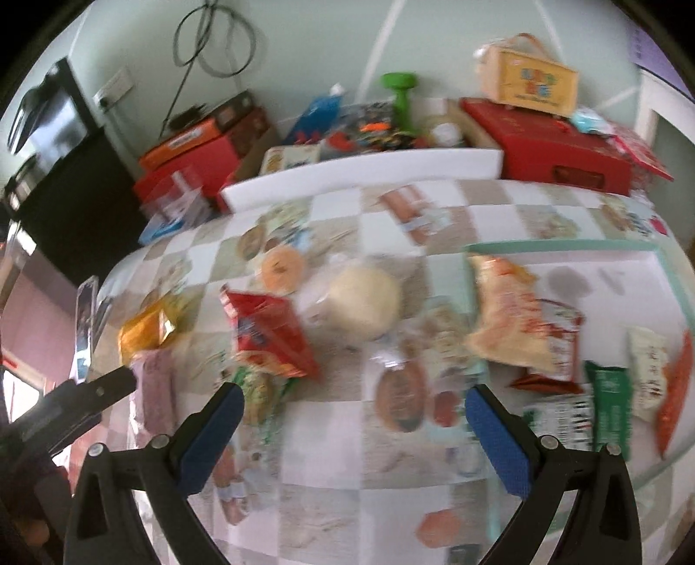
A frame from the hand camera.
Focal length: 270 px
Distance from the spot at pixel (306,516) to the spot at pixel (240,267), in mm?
259
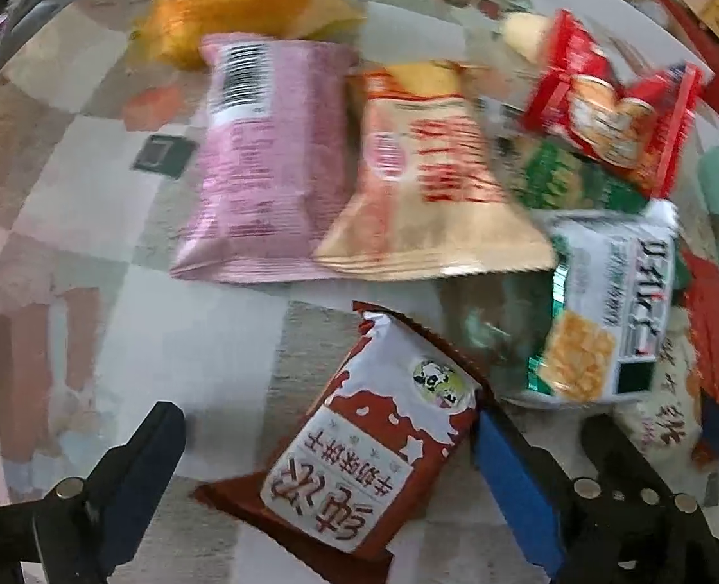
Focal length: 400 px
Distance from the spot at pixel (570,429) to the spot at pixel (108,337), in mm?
167
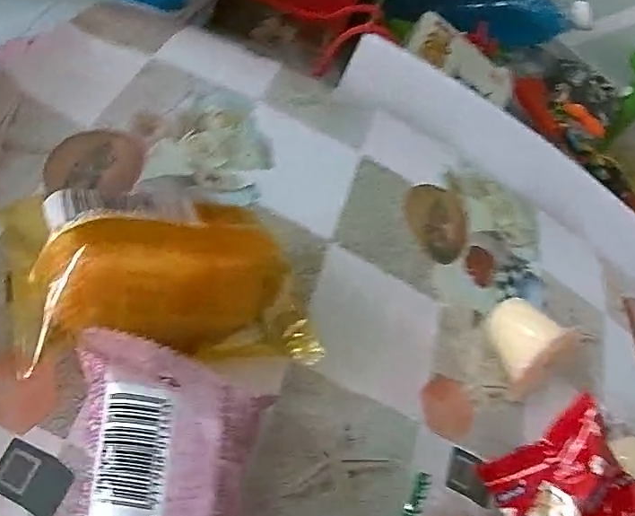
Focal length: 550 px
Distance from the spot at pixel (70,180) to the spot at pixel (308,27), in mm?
318
